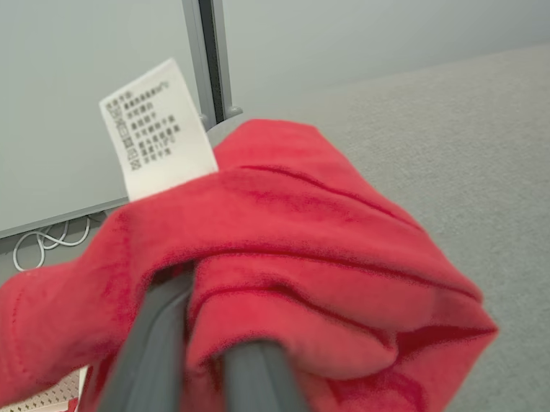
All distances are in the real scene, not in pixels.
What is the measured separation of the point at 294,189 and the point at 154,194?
3.4 cm

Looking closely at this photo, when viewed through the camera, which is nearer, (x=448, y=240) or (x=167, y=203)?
(x=167, y=203)

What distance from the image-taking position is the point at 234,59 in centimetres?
75.1

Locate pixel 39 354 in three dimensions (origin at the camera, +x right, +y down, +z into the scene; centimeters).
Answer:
(-5.8, 3.7, 7.6)

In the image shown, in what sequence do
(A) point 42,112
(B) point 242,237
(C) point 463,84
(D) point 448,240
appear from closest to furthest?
(B) point 242,237 < (D) point 448,240 < (C) point 463,84 < (A) point 42,112

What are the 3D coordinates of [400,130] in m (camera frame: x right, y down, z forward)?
(0.130, -0.080, 0.403)

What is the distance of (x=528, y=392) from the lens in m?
0.201

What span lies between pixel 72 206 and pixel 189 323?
85.5cm

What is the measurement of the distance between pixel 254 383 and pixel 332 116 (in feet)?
1.380

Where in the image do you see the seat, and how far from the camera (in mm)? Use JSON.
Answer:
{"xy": [541, 173], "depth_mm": 329}

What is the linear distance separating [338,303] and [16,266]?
926 mm

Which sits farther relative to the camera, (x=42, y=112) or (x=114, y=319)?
(x=42, y=112)

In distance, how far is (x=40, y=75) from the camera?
0.608 meters

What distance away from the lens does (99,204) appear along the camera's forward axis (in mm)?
810

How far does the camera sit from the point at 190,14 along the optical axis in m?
0.669

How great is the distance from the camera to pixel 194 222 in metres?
0.076

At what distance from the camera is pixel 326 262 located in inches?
3.16

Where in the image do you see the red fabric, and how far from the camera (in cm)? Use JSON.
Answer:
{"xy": [282, 259], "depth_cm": 7.6}

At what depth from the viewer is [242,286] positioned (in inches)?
2.79
